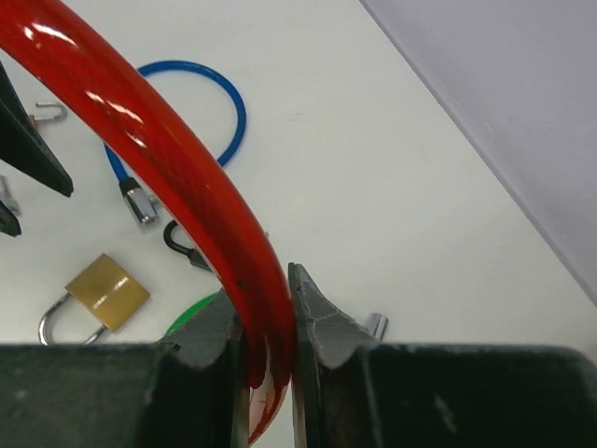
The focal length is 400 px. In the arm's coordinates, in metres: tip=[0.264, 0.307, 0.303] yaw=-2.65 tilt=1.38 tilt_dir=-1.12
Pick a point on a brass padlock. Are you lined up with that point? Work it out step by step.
Brass padlock: at (104, 287)
Where the gripper would land if lowered straight down: (210, 375)
Offset right in the image ≈ -0.112 m
Offset up in the image ≈ 0.077 m
Image right, in the arm's axes = (cos(yaw), sin(yaw)) = (cos(-2.65), sin(-2.65)) = (-0.882, -0.472)
Image up, in the arm's axes = (-sin(yaw), cos(yaw)) = (0.472, -0.882)
Move = offset right × image right + offset up × image up = -0.112 × (-0.882, -0.472) + 0.077 × (0.472, -0.882) = (0.135, -0.015) m
New position = tip + move = (0.264, 0.307) + (0.135, -0.015) = (0.399, 0.292) m
Distance to move = √(0.135² + (-0.015)²) = 0.136 m
Lined up (within 0.02 m)? 0.136 ≥ 0.02, so no
